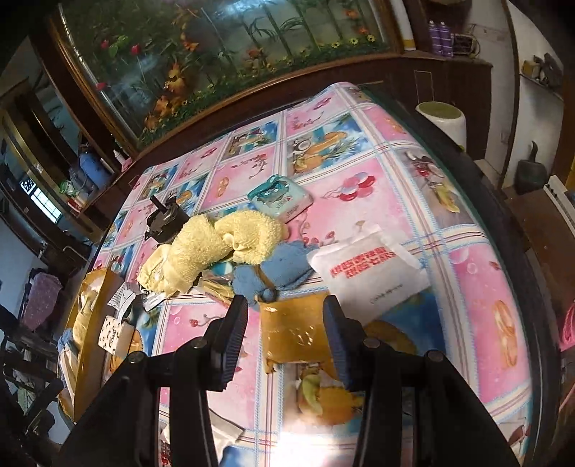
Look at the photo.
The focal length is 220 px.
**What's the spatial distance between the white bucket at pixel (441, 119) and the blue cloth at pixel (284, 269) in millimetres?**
1025

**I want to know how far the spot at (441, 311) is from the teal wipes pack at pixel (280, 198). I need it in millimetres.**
200

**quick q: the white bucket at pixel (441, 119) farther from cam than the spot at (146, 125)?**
No

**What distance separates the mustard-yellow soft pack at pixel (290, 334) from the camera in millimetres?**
148

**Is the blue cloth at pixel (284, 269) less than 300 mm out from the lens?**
Yes

